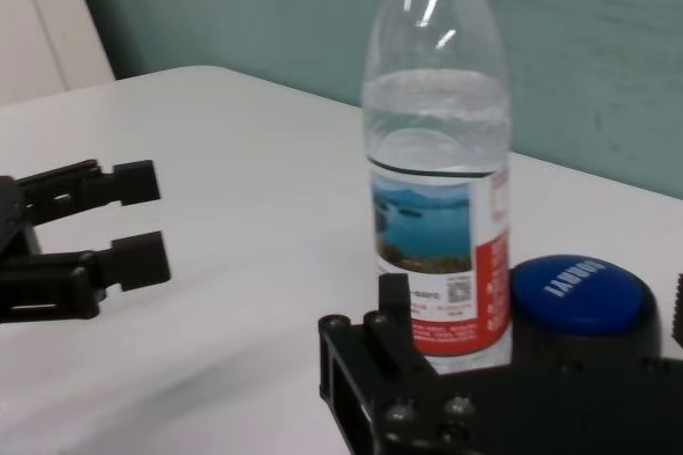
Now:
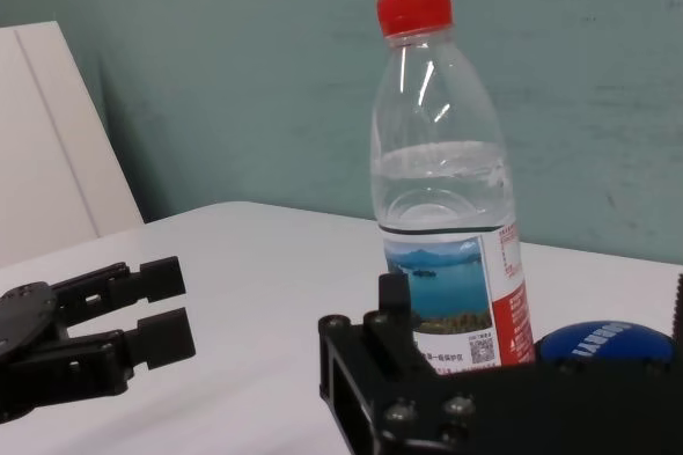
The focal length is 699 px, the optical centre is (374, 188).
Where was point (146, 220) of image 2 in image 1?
[116, 75]
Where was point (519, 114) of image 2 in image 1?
[518, 16]
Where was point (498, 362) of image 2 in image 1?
[474, 305]
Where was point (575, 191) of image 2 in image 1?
[564, 104]
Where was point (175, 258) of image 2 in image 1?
[149, 162]
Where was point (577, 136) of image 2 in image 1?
[574, 47]
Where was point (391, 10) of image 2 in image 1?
out of view
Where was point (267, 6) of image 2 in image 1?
out of view
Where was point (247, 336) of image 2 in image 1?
[218, 223]
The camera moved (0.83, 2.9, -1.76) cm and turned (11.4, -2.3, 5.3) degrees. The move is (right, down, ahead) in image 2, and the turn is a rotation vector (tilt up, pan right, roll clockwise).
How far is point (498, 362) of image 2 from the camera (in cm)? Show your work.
In image 1: (474, 305)
Lens distortion: small
Without the rotation = (474, 305) rotated by (-11.4, 2.3, -5.3) degrees = (527, 444)
Shift in y = 444 − 362 = 82 px
Pixels from centre = 444 − 188 = 256 px
Depth = (focal length × move down − pixels from centre × move ahead) ÷ shift = (699 × 2.9 − 256 × (-1.76)) ÷ 82 = (2027.1 − (-450.56)) ÷ 82 = 2477.66 ÷ 82 = 30.2 cm
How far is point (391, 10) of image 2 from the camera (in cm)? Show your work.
In image 1: out of view, so can't triangulate
Depth ≈ 29.7 cm
